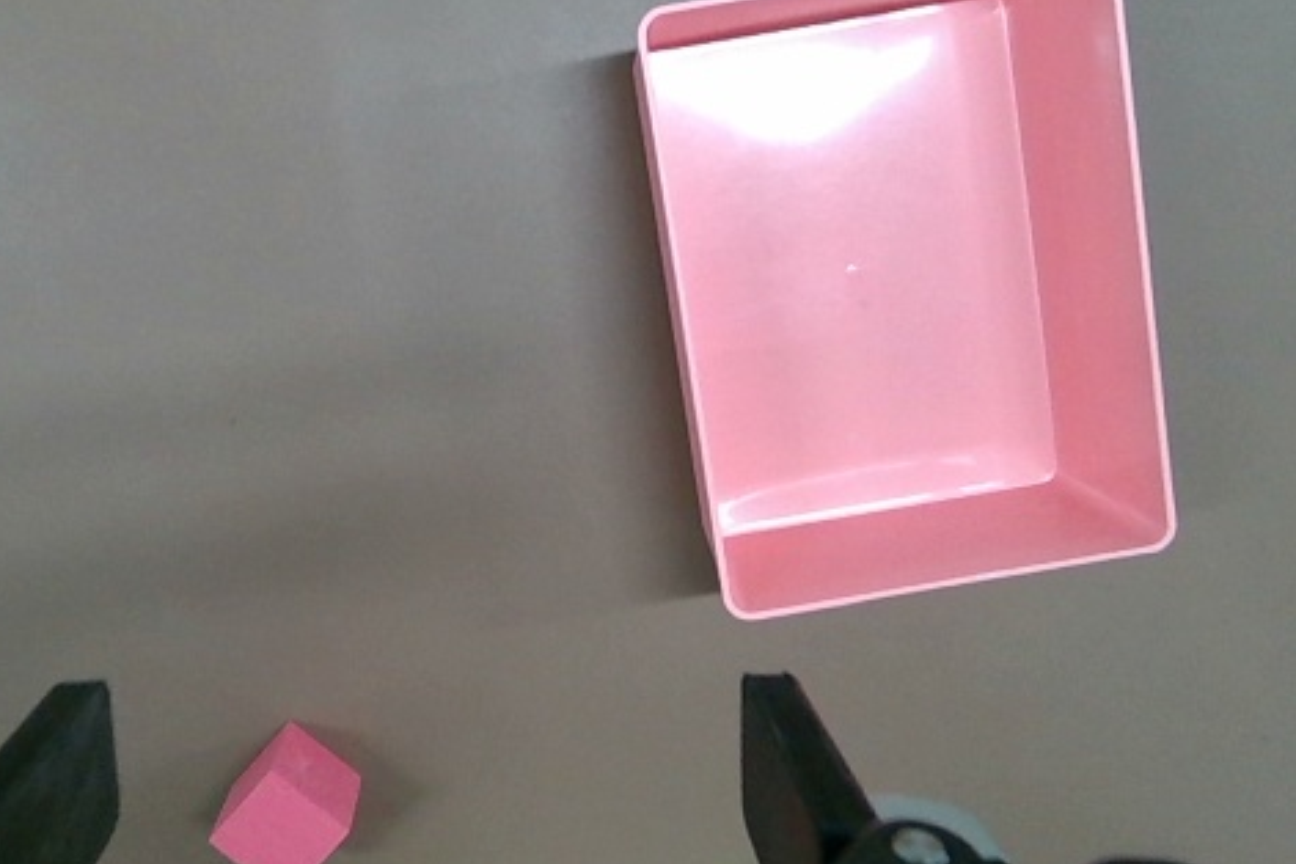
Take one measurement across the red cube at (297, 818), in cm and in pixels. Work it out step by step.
Physical size ≈ 6.9 cm
Edge pixels: (244, 774), (335, 850)
Size in the image = √((335 - 244)² + (850 - 774)²) = 119 px
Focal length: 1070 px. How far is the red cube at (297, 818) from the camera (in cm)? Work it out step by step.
Depth = focal length × physical size / size in the image = 1070 × 6.9 / 119 = 62.0 cm
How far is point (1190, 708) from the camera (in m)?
0.674
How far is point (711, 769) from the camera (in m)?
0.679
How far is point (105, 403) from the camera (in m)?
0.650
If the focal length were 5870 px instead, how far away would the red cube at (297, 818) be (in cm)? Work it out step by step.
Depth = focal length × physical size / size in the image = 5870 × 6.9 / 119 = 340.4 cm
